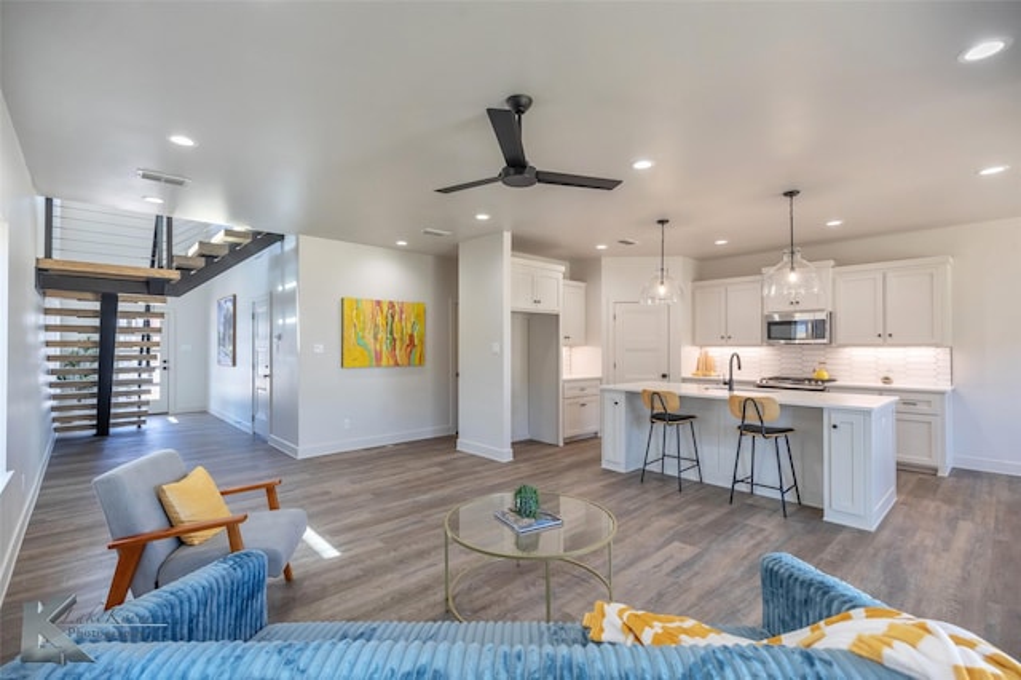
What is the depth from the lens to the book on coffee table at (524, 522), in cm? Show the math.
Edges: (495, 517), (563, 522)
Real size across the view ~ 35.7 cm
Size in pixels = sqrt((563 - 495)**2 + (522 - 517)**2) = 68 px
Focal length ~ 490 px
Distance from the camera = focal length * real size / size in pixels = 490 * 35.7 / 68 = 257.2 cm
